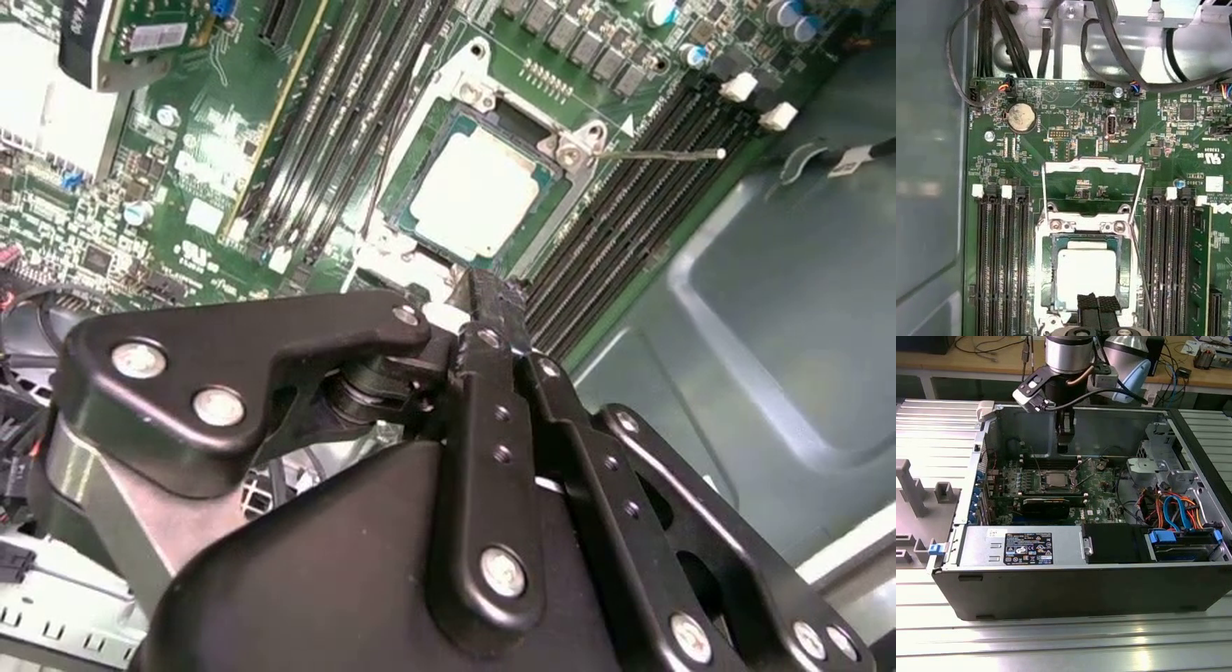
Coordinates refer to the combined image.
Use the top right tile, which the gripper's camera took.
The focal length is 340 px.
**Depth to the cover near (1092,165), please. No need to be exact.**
Maybe 25 cm.

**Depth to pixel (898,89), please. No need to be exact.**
Maybe 16 cm.

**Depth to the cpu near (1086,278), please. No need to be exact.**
Maybe 24 cm.

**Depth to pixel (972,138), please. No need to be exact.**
Maybe 25 cm.

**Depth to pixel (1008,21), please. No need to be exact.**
Maybe 26 cm.

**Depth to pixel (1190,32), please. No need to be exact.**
Maybe 27 cm.

